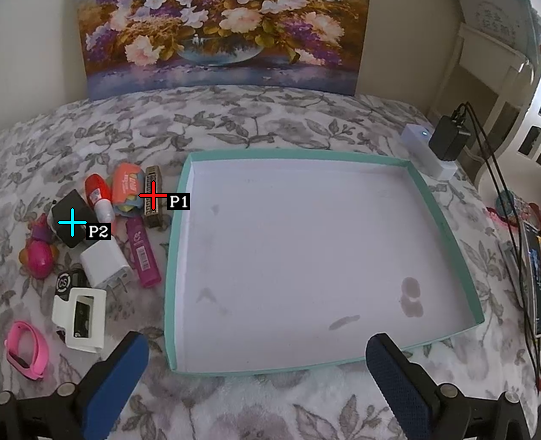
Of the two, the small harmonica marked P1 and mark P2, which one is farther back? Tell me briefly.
It would be the small harmonica marked P1.

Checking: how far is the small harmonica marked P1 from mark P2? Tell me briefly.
roughly 91 millimetres

